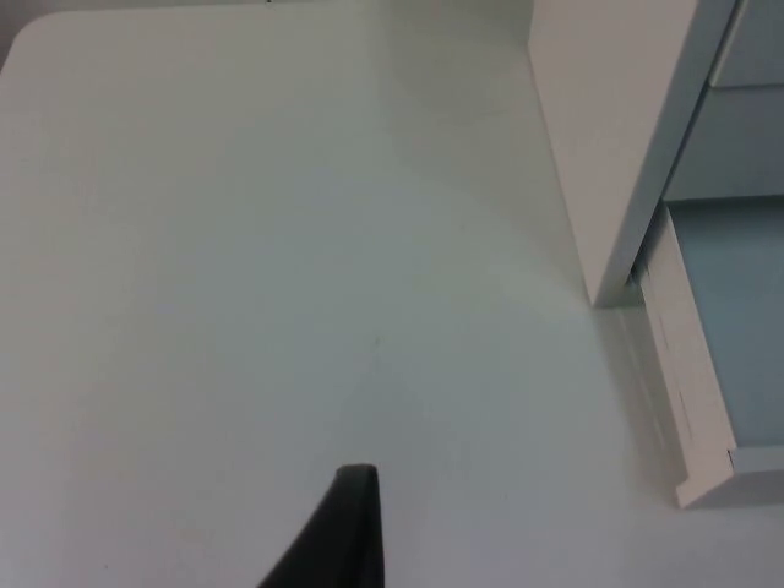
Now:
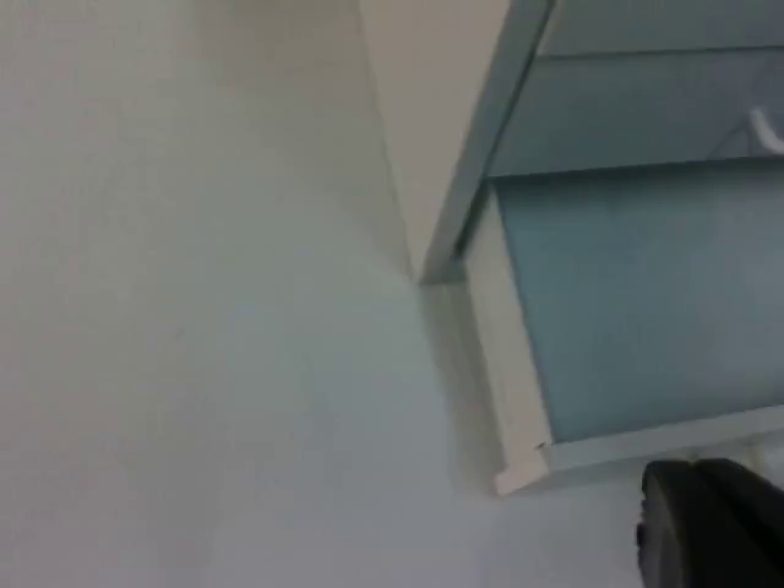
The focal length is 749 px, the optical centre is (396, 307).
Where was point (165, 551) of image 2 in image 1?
hidden
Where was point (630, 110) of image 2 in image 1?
out of view
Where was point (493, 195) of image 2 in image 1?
[669, 220]
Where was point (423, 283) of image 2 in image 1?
[598, 307]
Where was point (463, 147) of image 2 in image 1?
[641, 173]
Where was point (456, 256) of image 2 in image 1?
[631, 280]
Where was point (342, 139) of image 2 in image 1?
[519, 179]
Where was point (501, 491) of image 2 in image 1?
[682, 502]
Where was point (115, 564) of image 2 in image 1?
hidden
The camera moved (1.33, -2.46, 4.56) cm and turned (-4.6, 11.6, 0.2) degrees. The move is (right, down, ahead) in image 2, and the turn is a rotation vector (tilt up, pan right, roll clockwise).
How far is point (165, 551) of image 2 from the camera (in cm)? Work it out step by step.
Match in image 1: hidden, so can't triangulate
Estimated depth ≈ 35.2 cm
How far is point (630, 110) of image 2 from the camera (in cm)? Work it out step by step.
Match in image 1: out of view, so can't triangulate
Estimated depth ≈ 33.7 cm
